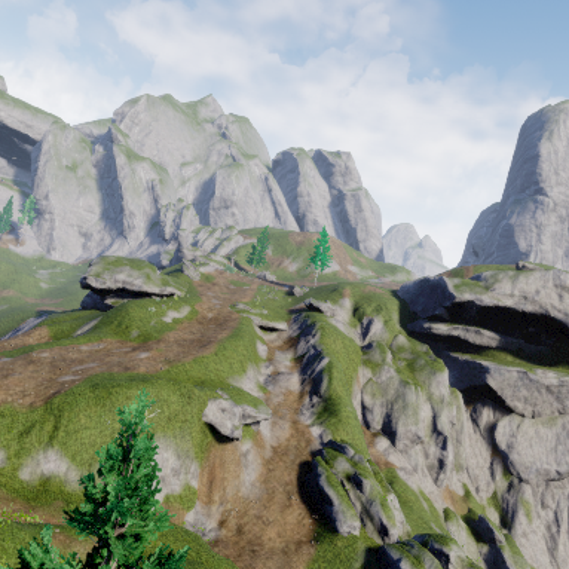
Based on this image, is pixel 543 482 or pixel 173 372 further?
pixel 543 482

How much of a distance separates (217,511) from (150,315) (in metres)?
24.3

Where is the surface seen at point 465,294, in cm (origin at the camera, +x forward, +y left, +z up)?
(6498, -2399, -123)

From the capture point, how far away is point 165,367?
42.7m

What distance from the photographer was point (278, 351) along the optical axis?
5806 cm

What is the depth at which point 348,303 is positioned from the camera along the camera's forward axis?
235 ft

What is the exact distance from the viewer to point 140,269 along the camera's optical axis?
6430 centimetres

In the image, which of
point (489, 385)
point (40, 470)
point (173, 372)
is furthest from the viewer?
point (489, 385)

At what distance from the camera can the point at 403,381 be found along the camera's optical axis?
57974mm

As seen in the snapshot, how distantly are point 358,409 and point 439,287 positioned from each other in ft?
76.2

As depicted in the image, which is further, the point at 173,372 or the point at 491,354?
the point at 491,354

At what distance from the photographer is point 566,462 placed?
58612 mm

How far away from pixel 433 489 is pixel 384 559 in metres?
22.6

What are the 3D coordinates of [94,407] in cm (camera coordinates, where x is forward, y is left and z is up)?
(3488, 1385, -886)

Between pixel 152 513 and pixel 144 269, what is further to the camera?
pixel 144 269

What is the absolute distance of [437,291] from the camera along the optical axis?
69209 millimetres

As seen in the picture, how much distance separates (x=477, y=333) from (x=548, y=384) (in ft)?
32.3

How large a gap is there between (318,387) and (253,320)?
15179 millimetres

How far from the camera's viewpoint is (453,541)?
32.0 metres

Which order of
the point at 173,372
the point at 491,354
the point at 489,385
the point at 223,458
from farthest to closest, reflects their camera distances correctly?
the point at 491,354 → the point at 489,385 → the point at 173,372 → the point at 223,458

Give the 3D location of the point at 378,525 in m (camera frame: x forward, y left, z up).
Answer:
(34.84, -6.32, -16.42)

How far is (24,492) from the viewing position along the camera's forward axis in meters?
30.3

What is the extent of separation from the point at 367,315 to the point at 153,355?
3435cm
